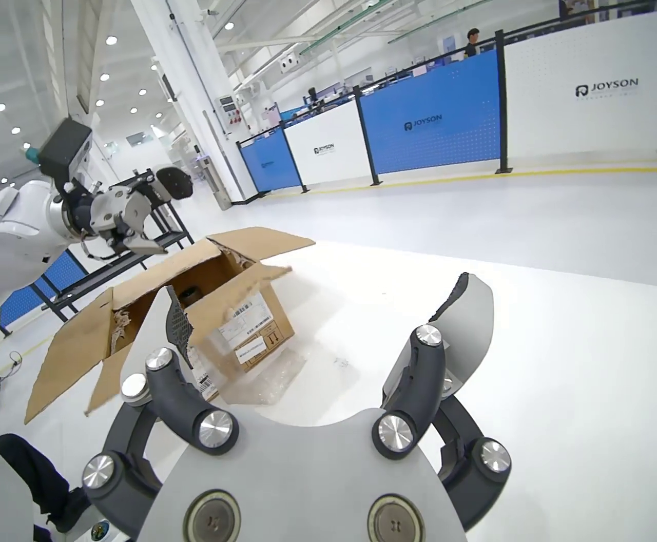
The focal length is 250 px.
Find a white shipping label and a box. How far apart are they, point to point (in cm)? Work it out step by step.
White shipping label: pixel (254, 315), depth ≈ 39.3 cm
Box: pixel (101, 330), depth ≈ 37.8 cm
Difference in the image plane ≈ 23.6 cm
Depth difference = 39.3 − 37.8 = 1.5 cm
Straight-line distance = √(difference in the image plane² + depth difference²) = √(23.6² + 1.5²) = 23.6 cm
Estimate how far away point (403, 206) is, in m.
2.380
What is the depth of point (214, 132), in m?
4.102
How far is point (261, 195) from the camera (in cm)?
489.3
